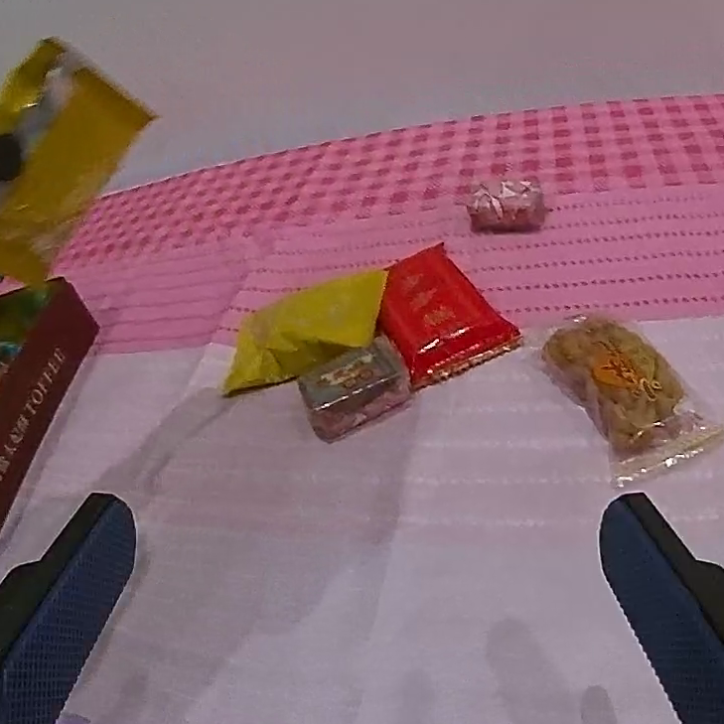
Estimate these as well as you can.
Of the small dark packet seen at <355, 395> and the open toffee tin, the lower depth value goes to the small dark packet.
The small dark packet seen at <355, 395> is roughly 3.5 cm across.
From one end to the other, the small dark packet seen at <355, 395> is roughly 5.2 cm.
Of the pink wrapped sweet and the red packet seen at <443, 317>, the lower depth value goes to the red packet.
